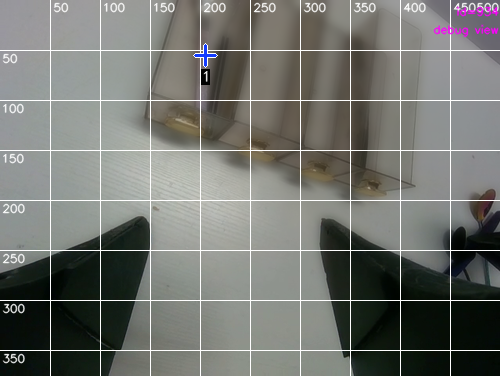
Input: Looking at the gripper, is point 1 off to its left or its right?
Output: left
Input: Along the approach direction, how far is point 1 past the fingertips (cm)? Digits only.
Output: 25.4
